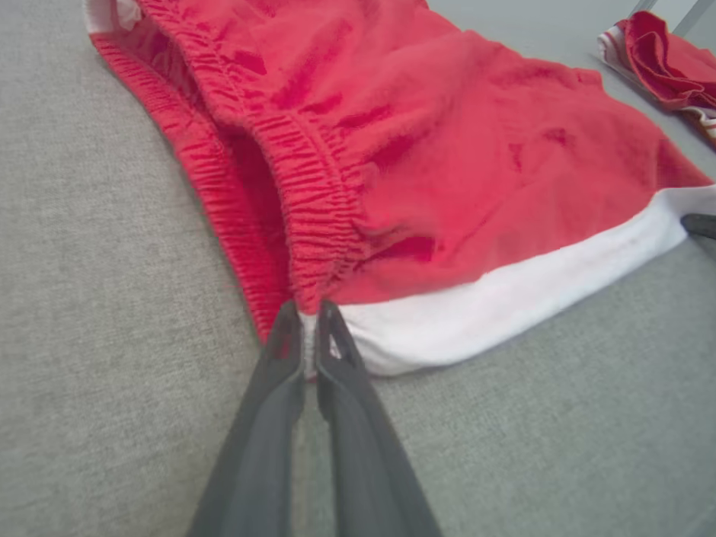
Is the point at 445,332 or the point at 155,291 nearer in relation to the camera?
the point at 155,291

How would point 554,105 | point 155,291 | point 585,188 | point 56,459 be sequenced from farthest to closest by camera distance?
point 554,105
point 585,188
point 155,291
point 56,459

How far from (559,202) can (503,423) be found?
0.354 ft

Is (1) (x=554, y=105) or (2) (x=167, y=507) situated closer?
(2) (x=167, y=507)

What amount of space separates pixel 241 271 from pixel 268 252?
0.039ft

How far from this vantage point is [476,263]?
0.487 ft

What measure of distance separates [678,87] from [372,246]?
0.376 m

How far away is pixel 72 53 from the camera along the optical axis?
161 millimetres

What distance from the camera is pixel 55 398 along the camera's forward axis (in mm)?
84

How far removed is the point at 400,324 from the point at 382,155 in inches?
2.49

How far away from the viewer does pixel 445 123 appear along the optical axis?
179mm

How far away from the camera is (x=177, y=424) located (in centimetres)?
9.2

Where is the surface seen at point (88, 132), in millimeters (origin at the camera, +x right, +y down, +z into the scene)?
(-104, -53, 134)

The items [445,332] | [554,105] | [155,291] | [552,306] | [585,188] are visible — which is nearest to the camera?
[155,291]

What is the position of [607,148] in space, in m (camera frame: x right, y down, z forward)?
(0.132, -0.064, 0.214)

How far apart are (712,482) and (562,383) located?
2.65 inches

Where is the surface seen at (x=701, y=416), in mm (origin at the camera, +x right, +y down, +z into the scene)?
(138, 60, 157)

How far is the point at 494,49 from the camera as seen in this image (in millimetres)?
246

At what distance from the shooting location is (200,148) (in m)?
0.131

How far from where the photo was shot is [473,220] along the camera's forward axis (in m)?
0.163

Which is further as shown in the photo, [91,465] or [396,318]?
[396,318]

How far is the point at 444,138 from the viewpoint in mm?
178

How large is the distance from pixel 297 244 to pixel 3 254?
0.087 metres
